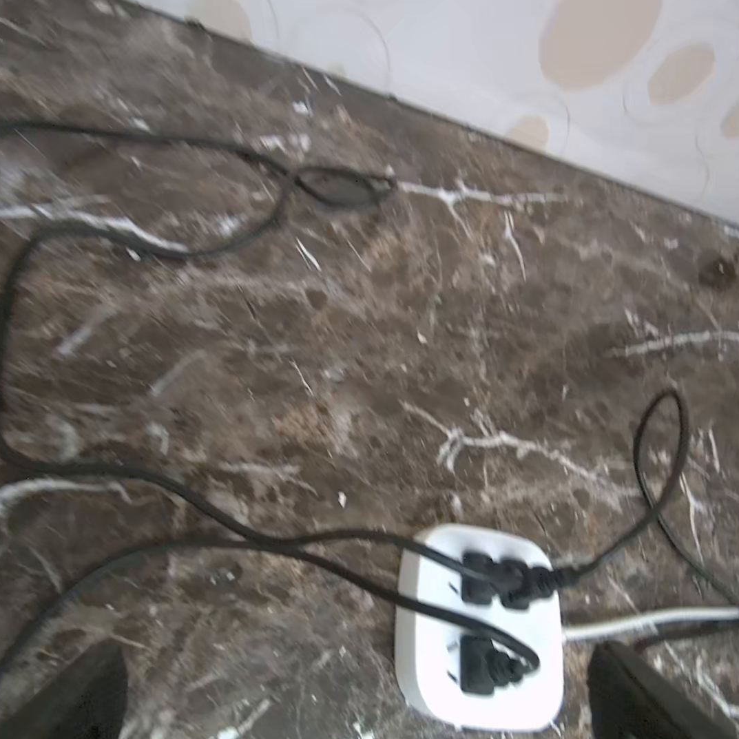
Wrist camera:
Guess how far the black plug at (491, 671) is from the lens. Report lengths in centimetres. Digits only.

24

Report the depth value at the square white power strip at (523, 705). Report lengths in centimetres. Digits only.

25

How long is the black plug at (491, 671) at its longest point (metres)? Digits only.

0.04

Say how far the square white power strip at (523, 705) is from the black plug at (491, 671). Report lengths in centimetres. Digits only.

3

